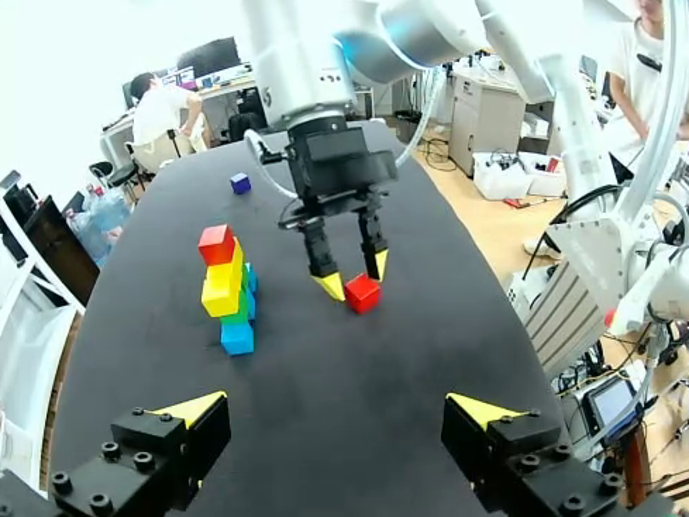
Is it the case that the seated red cube located at (217, 243) is closer to the camera than the surface at (324, 73)? Answer: no
Is it the case that the surface at (147, 233) is closer to the camera than the surface at (93, 258)? Answer: yes
Is it the case that the surface at (300, 61) is closer to the camera than the surface at (357, 312)? Answer: yes
Is it the case that the surface at (375, 458) is closer to the camera than the surface at (388, 113)? Answer: yes
